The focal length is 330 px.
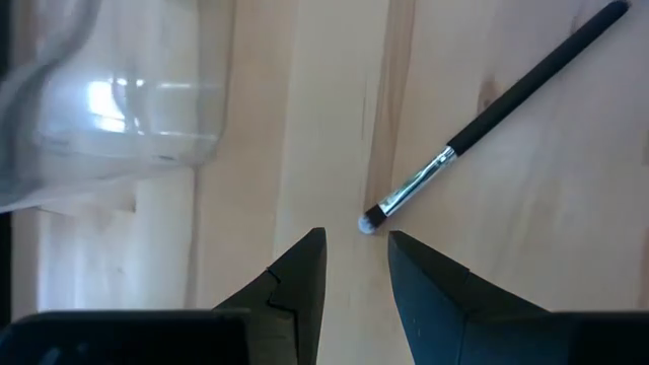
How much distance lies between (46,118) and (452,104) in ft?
0.76

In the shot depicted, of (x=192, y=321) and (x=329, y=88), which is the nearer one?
(x=192, y=321)

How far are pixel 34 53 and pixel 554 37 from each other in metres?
0.28

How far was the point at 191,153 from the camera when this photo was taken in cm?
17.5

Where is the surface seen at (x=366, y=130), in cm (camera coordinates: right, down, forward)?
(1.8, -2.6, 15.2)

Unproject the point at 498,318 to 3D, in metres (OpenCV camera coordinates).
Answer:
(0.026, 0.021, 0.050)

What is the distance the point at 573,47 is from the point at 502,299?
0.399 feet

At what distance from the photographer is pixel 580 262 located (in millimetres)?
137

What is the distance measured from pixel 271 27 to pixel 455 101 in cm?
9.4

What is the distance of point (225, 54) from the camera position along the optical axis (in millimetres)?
166

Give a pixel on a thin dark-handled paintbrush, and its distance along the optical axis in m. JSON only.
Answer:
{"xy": [488, 122], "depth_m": 0.139}

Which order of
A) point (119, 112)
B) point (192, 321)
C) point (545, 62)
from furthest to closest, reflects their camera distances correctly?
1. point (119, 112)
2. point (545, 62)
3. point (192, 321)

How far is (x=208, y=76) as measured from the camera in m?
0.17

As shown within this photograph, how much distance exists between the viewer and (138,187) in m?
0.18

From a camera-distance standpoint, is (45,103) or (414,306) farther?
(45,103)

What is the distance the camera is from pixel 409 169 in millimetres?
149

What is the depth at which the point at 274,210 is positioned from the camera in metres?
0.17

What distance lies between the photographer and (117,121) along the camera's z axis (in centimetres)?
18.5
